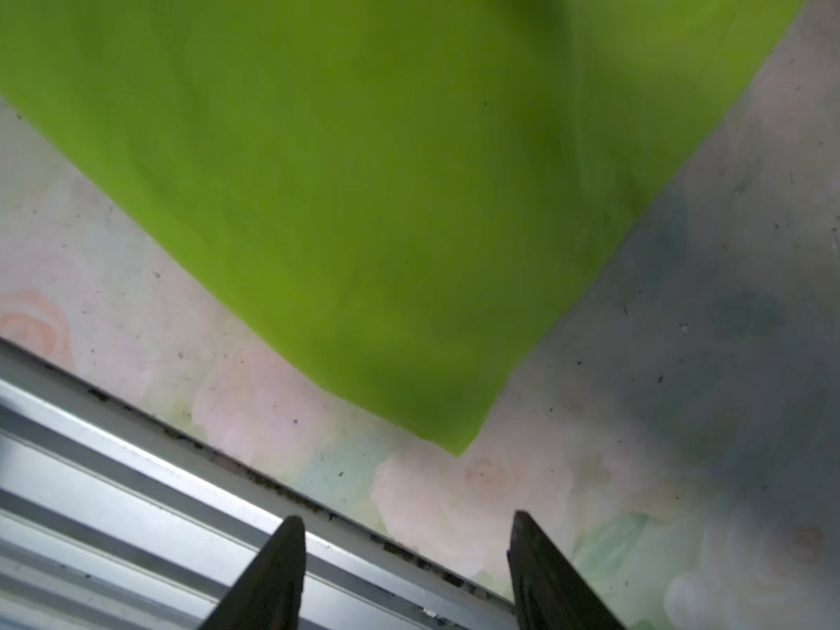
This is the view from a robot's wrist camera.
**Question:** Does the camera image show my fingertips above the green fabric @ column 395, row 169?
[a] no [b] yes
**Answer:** [a] no

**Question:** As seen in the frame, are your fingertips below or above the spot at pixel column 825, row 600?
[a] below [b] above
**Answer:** [b] above

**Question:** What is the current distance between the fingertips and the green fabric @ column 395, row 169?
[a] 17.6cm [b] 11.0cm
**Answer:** [b] 11.0cm

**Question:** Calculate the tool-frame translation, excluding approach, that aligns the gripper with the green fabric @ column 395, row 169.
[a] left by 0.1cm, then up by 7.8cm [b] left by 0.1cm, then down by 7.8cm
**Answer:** [a] left by 0.1cm, then up by 7.8cm

